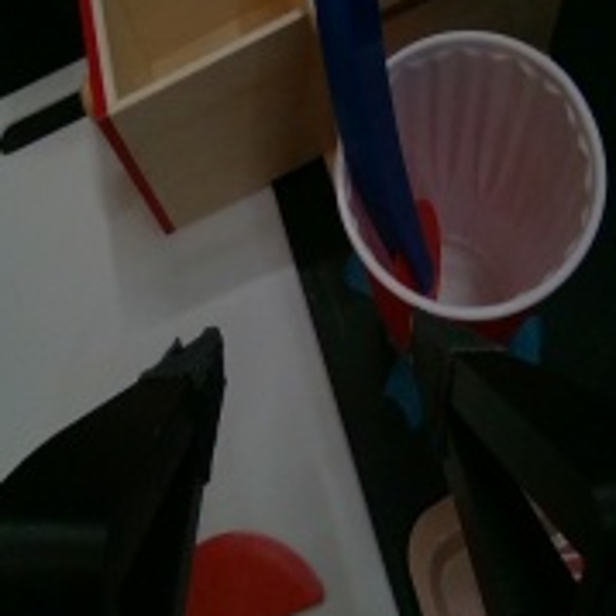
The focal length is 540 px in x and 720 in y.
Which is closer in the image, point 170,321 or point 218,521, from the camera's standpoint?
point 218,521

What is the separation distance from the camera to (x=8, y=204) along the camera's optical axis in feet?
1.185

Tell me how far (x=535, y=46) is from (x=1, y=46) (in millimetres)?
394

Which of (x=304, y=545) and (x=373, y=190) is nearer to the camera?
(x=373, y=190)

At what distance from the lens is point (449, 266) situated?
0.295 m

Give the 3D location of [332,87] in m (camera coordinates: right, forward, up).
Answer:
(0.009, 0.191, 0.059)

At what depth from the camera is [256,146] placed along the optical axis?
30.3 centimetres

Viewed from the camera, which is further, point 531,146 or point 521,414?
point 531,146

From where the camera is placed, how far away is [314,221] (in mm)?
327

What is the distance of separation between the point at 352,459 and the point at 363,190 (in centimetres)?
11.3

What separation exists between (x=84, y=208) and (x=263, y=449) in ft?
0.577

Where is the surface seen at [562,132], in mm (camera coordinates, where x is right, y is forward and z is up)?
(99, 209, 51)

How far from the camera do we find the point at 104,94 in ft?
0.844

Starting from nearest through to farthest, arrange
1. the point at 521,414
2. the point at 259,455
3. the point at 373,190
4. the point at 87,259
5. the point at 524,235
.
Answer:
the point at 521,414
the point at 373,190
the point at 524,235
the point at 259,455
the point at 87,259

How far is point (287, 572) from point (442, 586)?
73 millimetres

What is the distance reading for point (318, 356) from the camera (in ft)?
0.981

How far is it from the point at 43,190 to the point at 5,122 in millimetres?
67

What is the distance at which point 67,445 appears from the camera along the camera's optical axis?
0.088m

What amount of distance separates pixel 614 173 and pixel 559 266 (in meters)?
0.162

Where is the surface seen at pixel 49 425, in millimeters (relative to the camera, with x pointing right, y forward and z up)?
(-147, 305, -50)

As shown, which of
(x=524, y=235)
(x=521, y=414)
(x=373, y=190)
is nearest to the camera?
(x=521, y=414)

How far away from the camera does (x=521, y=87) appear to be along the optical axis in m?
0.218

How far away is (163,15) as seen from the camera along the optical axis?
347 mm
